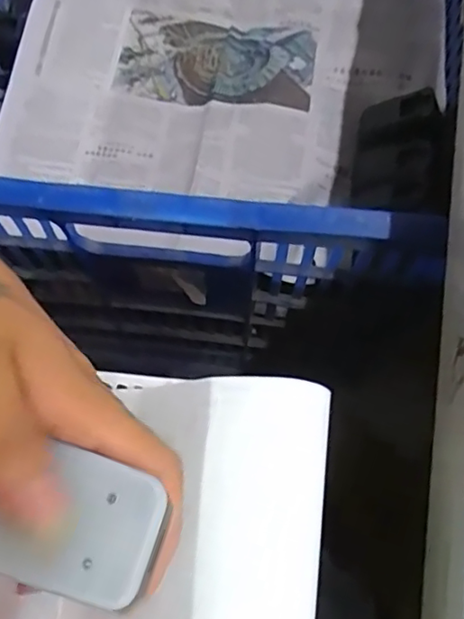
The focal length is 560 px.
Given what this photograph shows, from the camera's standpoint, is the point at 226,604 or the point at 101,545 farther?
the point at 226,604

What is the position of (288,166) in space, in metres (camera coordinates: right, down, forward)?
(0.048, -0.121, 0.498)

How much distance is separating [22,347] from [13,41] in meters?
0.494

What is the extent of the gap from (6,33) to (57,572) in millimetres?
561

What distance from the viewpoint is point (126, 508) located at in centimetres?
17.3

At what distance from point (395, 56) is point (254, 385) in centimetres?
43.7

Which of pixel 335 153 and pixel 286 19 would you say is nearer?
pixel 335 153

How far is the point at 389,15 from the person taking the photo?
0.561 meters

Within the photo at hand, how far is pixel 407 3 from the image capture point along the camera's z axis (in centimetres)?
56.3

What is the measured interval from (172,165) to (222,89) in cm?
8.7

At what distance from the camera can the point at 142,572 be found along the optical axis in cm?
16.5

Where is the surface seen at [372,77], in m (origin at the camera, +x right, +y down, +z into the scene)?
(0.126, -0.206, 0.533)

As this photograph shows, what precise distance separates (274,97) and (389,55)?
122 mm

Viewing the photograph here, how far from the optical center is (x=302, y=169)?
0.499m

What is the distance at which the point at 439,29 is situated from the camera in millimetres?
538

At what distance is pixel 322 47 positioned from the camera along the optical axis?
21.10 inches

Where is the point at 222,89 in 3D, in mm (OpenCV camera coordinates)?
(-9, -196, 527)

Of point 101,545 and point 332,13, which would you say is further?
point 332,13

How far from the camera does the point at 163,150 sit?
50.6 centimetres

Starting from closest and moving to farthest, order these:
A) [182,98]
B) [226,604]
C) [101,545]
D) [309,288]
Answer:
[101,545], [226,604], [309,288], [182,98]

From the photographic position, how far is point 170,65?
0.541m

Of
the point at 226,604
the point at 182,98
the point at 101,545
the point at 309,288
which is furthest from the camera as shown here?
the point at 182,98

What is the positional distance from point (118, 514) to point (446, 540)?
0.135 meters
